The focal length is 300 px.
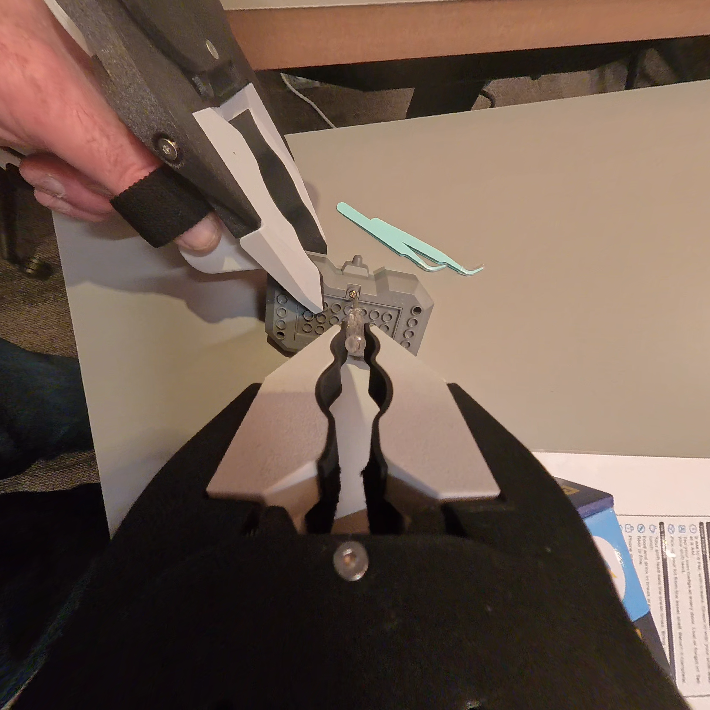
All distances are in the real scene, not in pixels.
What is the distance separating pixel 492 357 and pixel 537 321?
0.053 m

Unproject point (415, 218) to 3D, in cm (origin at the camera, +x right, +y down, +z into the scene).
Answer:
(5.0, -11.4, 25.0)

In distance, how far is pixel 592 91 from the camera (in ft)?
4.202

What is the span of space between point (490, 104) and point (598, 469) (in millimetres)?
386

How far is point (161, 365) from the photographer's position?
0.683ft

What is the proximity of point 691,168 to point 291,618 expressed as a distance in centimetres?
48.1

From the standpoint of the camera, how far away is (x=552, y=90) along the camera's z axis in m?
1.194

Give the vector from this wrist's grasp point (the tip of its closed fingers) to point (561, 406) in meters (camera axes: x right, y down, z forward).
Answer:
(0.168, 0.057, 0.091)

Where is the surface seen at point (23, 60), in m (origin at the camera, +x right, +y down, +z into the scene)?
(-0.097, -0.087, 0.088)

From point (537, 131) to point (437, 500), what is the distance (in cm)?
35.6

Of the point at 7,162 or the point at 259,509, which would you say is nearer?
the point at 259,509

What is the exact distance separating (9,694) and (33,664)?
0.055 feet

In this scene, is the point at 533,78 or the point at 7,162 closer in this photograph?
the point at 7,162

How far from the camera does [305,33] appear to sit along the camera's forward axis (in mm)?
184

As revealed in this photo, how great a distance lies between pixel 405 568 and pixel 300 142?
0.960 ft

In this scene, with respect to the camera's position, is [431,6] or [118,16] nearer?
[118,16]

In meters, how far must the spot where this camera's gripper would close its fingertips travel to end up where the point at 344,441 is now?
0.102

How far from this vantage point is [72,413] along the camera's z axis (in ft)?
1.227

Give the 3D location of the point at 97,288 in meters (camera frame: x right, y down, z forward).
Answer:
(-0.182, -0.047, 0.210)

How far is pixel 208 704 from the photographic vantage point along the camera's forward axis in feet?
0.119

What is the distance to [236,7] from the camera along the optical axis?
0.539ft

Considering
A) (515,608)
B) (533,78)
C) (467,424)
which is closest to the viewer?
(515,608)

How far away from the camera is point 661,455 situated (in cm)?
24.8

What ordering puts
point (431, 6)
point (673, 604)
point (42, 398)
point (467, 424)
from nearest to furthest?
point (467, 424)
point (431, 6)
point (673, 604)
point (42, 398)

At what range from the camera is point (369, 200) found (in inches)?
9.70

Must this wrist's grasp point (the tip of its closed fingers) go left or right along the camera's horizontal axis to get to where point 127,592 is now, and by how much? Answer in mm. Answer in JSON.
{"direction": "left", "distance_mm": 38}

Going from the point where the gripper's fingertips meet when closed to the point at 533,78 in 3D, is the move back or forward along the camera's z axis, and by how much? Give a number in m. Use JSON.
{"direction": "forward", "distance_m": 0.146}
